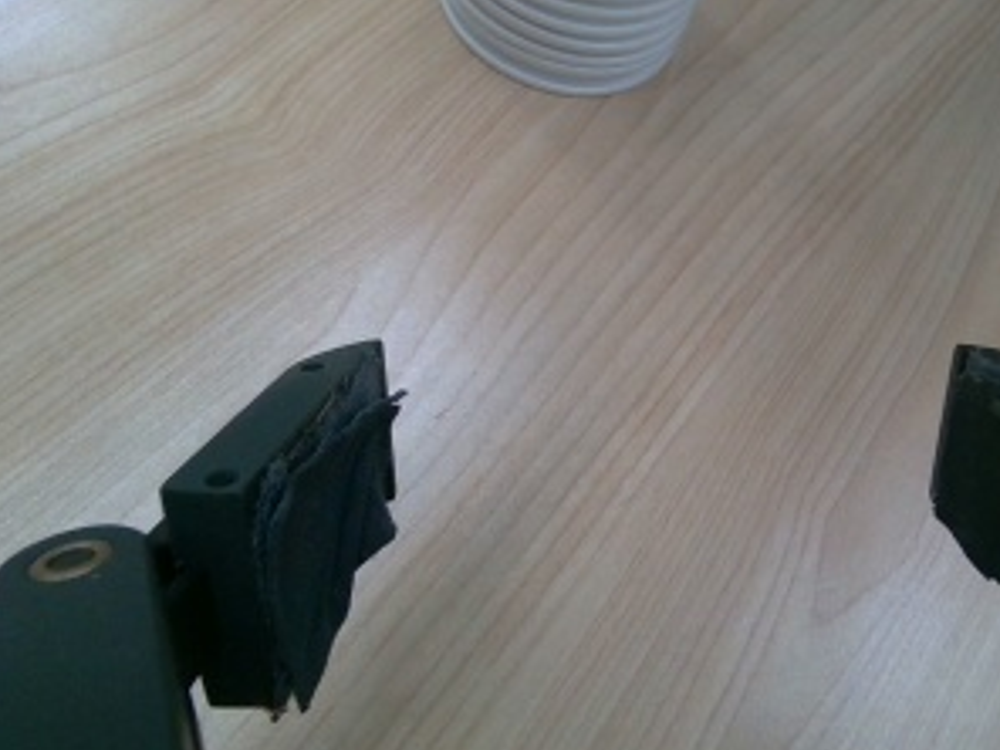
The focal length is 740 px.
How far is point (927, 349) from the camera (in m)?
0.200
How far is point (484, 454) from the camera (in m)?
0.161
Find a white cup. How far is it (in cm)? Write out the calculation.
Pixel: (579, 28)
Edges: (457, 32), (684, 32)
Size in pixels = 684 - 457 = 227 px
Actual size ≈ 6.1 cm
Distance from the camera = focal length * actual size / size in pixels = 740 * 6.1 / 227 = 19.9 cm
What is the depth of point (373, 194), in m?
0.177
